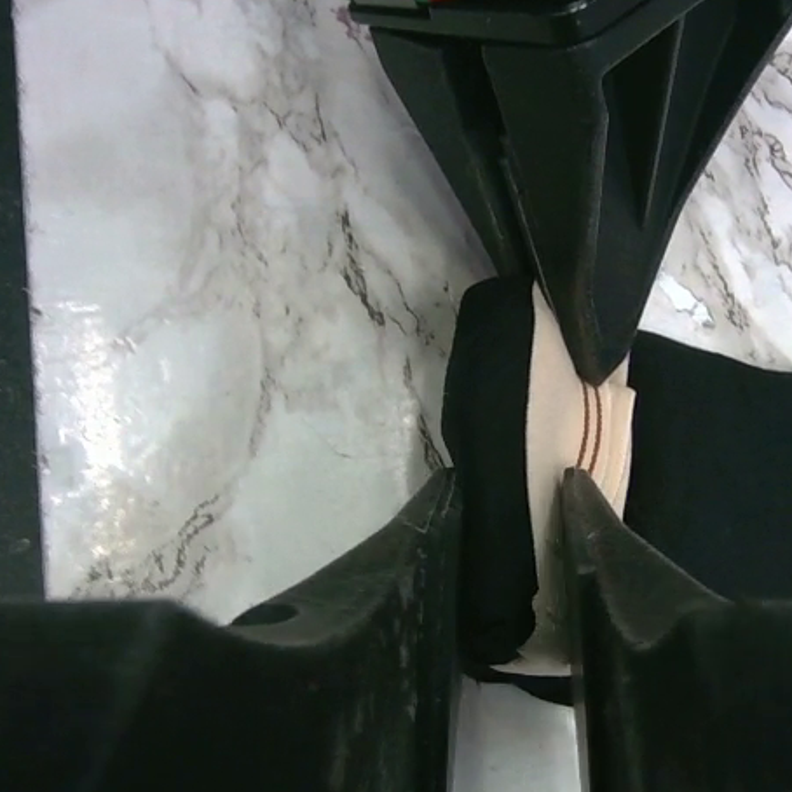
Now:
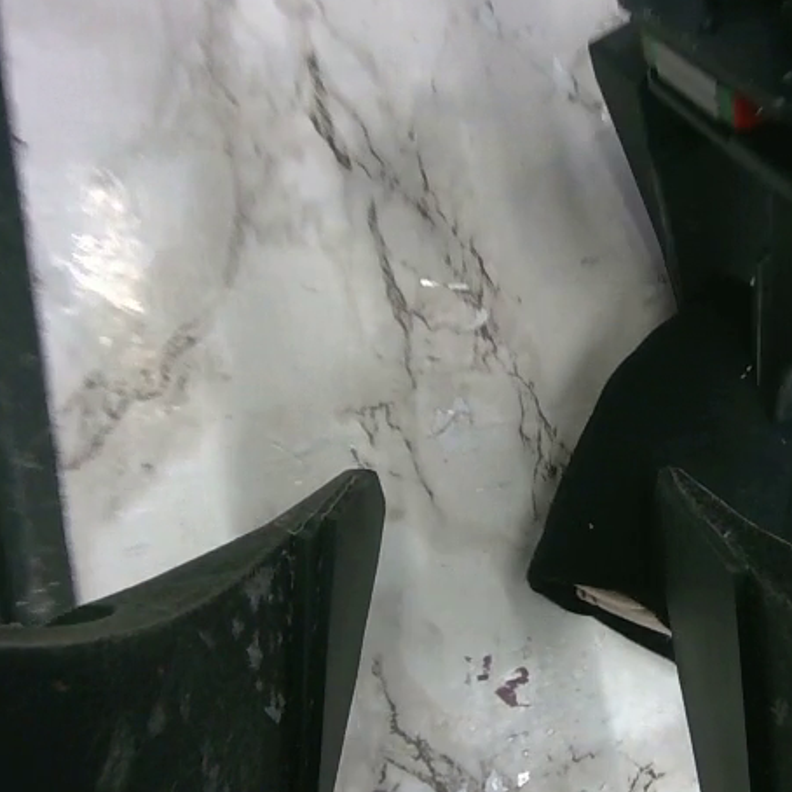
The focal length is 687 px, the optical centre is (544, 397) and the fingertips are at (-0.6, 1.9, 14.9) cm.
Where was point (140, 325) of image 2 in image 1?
[154, 504]
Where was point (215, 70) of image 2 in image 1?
[246, 231]
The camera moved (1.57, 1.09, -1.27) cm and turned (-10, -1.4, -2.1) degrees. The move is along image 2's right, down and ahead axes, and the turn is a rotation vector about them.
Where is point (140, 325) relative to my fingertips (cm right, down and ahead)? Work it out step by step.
Same point in image 1: (154, 504)
Lens distortion: small
With the camera's turn undone = (154, 504) rotated by (10, 1.4, 2.1) degrees = (178, 369)
Parallax in y = 369 - 325 = 44 px
Pixels from centre = 369 - 397 = -28 px
Depth = (focal length · move down - pixels from centre · move ahead) / parallax = (687 · 1.09 - (-28) · (-1.27)) / 44 = (748.83 - 35.56) / 44 = 713.27 / 44 = 16.2 cm
Right of the camera ≈ -9.7 cm
Down from the camera ≈ -1.7 cm
From the fingertips = (right, down, depth) - fingertips = (-9.7, -1.7, 16.2) - (-0.6, 1.9, 14.9) = (-9.1, -3.6, 1.3) cm
Between the fingers? no
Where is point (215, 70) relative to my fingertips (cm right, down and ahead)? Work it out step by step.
Same point in image 1: (246, 231)
Lens distortion: small
With the camera's turn undone = (246, 231) rotated by (10, 1.4, 2.1) degrees = (257, 88)
Parallax in x = 257 - 215 = 42 px
Pixels from centre = 257 - 544 = -287 px
Depth = (focal length · move right - pixels from centre · move ahead) / parallax = (687 · 1.57 - (-287) · (-1.27)) / 42 = (1078.59 - 364.49) / 42 = 714.1 / 42 = 17.0 cm
Right of the camera ≈ -8.3 cm
Down from the camera ≈ -8.2 cm
From the fingertips = (right, down, depth) - fingertips = (-8.3, -8.2, 17.0) - (-0.6, 1.9, 14.9) = (-7.7, -10.1, 2.1) cm
Between the fingers? no
